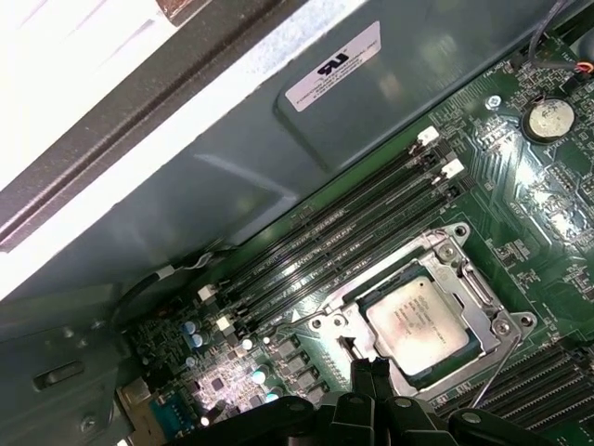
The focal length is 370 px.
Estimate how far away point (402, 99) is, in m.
0.162
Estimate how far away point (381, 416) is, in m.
0.107
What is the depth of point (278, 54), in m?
0.064
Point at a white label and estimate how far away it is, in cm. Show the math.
Location: (364, 46)
Endpoints: (292, 102), (379, 34)
Size in pixels = √((379 - 292)² + (102 - 34)²) = 110 px
Real size ≈ 2.9 cm
Depth = focal length × real size / size in pixels = 370 × 2.9 / 110 = 9.8 cm
